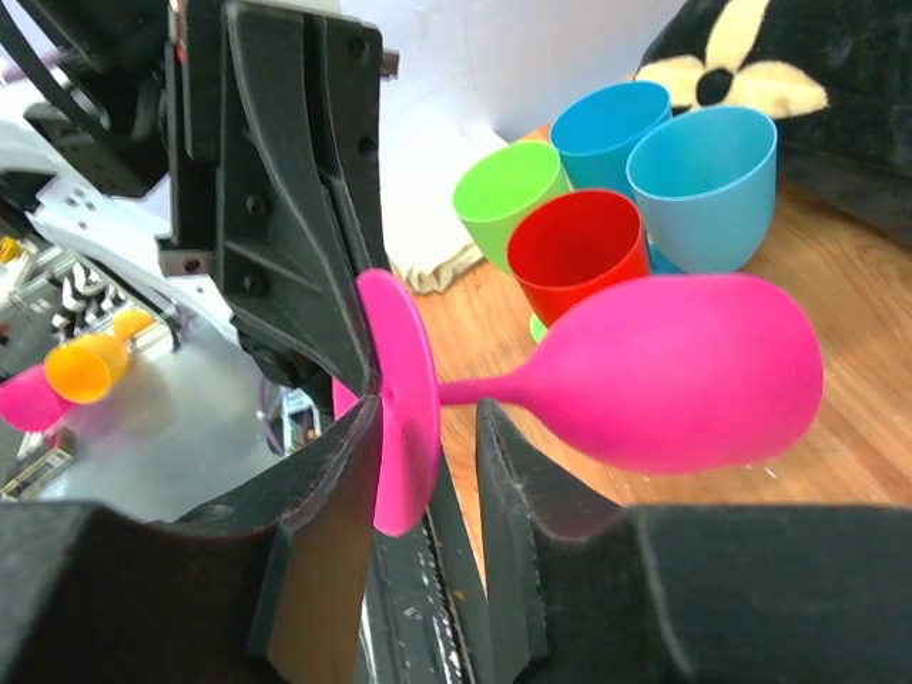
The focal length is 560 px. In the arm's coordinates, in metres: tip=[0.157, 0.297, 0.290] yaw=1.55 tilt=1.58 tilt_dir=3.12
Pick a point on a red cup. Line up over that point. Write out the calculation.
Red cup: at (577, 245)
Going straight down, the gripper lands at: (427, 411)
Gap right in the image ≈ 0.036 m
Gap up in the image ≈ 0.211 m
Image right, in the arm's axes = (cos(yaw), sin(yaw)) = (cos(1.55), sin(1.55)) = (0.021, 1.000)
Image up, in the arm's axes = (-sin(yaw), cos(yaw)) = (-1.000, 0.021)
Move = gap right × image right + gap up × image up = 0.036 × (0.021, 1.000) + 0.211 × (-1.000, 0.021) = (-0.210, 0.040) m
Goal = tip + move = (0.157, 0.297) + (-0.210, 0.040) = (-0.053, 0.337) m
Length of the move = √((-0.210)² + 0.040²) = 0.214 m
Lined up before the move (within 0.02 m)? 0.214 ≥ 0.02, so no
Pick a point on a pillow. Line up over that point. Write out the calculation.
Pillow: at (824, 64)
Going straight down, the gripper lands at: (427, 411)
Gap right in the image ≈ 0.212 m
Gap up in the image ≈ 0.276 m
Image right, in the arm's axes = (cos(yaw), sin(yaw)) = (cos(1.55), sin(1.55)) = (0.021, 1.000)
Image up, in the arm's axes = (-sin(yaw), cos(yaw)) = (-1.000, 0.021)
Move = gap right × image right + gap up × image up = 0.212 × (0.021, 1.000) + 0.276 × (-1.000, 0.021) = (-0.272, 0.218) m
Goal = tip + move = (0.157, 0.297) + (-0.272, 0.218) = (-0.115, 0.515) m
Length of the move = √((-0.272)² + 0.218²) = 0.349 m
Lined up before the move (within 0.02 m)? 0.349 ≥ 0.02, so no
